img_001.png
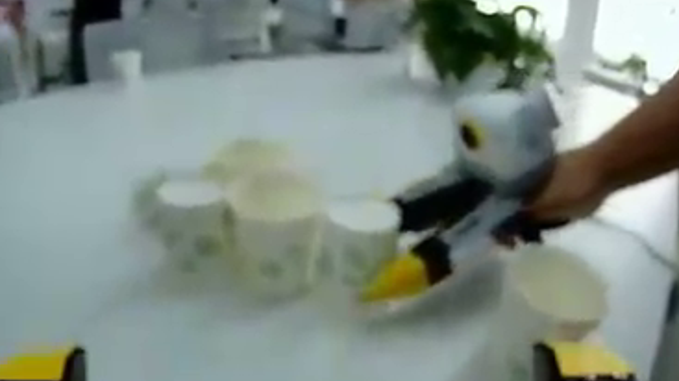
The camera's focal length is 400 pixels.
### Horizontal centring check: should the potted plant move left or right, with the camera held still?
left

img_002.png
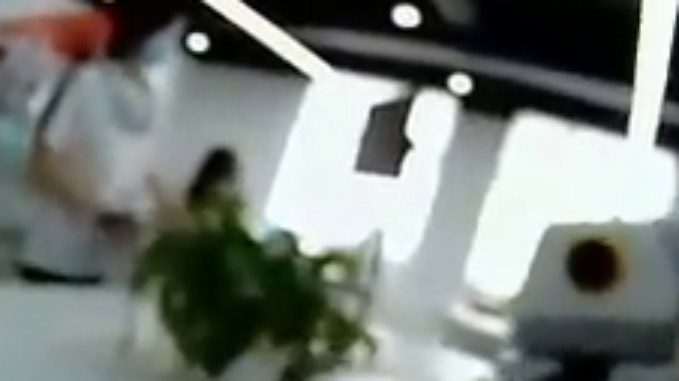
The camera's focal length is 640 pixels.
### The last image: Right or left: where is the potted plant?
left

